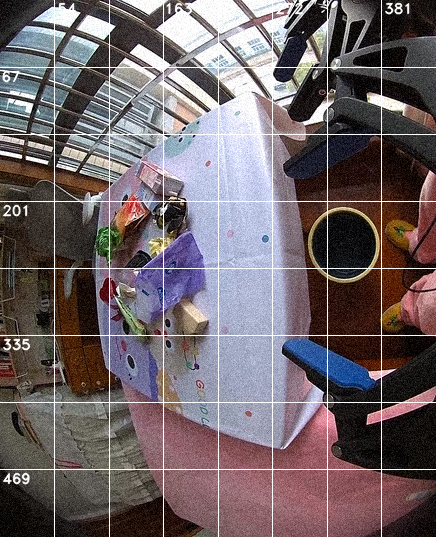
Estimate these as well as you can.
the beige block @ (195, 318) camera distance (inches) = 13
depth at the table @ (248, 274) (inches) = 12
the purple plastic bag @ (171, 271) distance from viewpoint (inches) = 13
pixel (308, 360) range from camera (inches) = 3
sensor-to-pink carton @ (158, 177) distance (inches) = 14
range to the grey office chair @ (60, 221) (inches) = 35
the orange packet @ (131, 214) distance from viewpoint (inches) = 18
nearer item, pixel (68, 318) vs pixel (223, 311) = pixel (223, 311)
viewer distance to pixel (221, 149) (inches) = 13
